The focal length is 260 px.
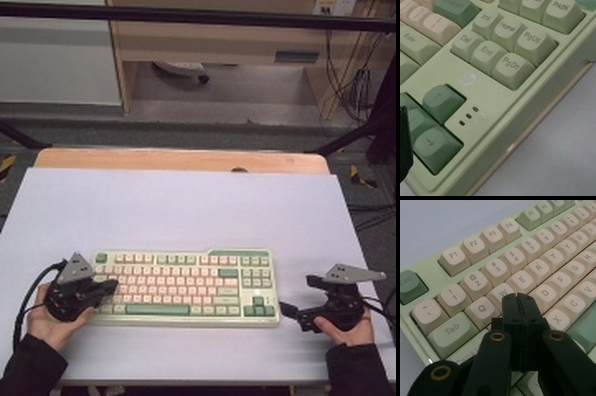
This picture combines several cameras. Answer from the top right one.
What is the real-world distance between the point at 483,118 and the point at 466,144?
16mm

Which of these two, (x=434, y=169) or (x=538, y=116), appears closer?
(x=434, y=169)

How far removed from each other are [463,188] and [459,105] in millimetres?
42

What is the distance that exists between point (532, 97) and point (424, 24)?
3.80 inches

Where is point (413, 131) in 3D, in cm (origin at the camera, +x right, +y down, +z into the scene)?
(-4.2, 1.7, 13.2)

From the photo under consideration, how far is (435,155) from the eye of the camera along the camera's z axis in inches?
4.83

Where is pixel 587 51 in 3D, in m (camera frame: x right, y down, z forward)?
(0.053, -0.028, 0.153)

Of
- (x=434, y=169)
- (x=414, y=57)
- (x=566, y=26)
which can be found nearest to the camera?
(x=434, y=169)

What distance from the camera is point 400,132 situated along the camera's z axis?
0.282ft

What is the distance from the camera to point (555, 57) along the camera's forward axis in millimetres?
141

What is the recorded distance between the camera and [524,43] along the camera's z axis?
0.14 metres

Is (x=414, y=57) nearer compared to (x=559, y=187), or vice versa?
(x=559, y=187)

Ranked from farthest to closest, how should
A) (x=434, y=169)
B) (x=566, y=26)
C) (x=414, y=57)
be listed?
1. (x=414, y=57)
2. (x=566, y=26)
3. (x=434, y=169)

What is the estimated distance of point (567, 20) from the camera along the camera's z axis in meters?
0.15

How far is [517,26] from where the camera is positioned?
15.0cm

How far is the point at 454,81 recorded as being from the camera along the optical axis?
15.2 centimetres

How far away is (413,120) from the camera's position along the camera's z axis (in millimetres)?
136

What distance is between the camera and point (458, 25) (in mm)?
177

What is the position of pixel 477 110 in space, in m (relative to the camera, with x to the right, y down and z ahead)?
(-0.010, 0.006, 0.137)

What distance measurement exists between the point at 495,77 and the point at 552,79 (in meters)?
0.03

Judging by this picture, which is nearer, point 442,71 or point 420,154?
point 420,154

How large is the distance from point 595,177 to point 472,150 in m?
0.06

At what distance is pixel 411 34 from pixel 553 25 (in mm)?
95
